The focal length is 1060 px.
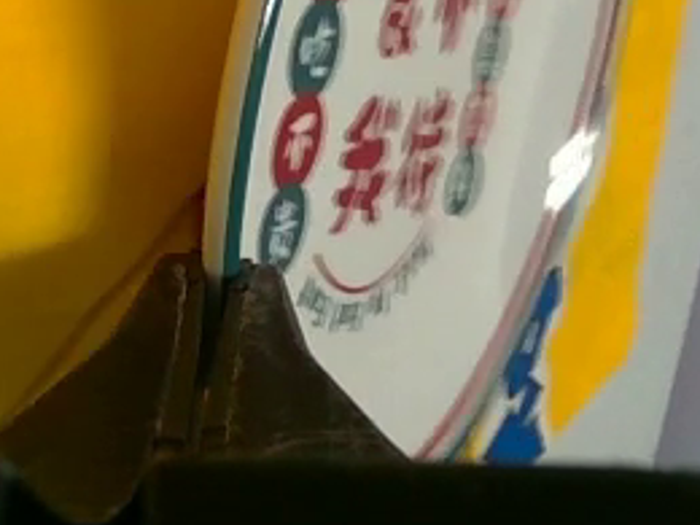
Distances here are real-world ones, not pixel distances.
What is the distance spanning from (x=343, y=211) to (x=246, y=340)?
10.5 centimetres

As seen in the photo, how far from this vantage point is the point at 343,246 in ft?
0.71

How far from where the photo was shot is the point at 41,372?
154mm

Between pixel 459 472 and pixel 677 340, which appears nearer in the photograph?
pixel 459 472

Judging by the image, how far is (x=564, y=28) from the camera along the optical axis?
285 millimetres

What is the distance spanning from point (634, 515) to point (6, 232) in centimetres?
11.8

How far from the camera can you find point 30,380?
153 mm

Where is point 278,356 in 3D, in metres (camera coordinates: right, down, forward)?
(-0.007, 0.009, 0.105)

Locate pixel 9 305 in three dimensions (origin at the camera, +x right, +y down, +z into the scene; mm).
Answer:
(-47, 6, 144)

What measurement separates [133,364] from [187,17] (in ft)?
0.24

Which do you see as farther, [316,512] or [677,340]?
[677,340]

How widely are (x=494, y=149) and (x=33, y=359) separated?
0.15 meters

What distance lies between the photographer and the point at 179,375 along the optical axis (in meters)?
0.10

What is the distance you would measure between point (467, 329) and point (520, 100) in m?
0.06

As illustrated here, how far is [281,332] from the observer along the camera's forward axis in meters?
0.11

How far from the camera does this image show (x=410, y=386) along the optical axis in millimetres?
269

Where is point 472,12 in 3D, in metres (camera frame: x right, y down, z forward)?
(0.027, -0.056, 0.234)

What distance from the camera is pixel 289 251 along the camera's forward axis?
194 mm

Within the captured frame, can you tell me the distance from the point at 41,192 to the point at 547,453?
353mm

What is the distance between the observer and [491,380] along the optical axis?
318mm
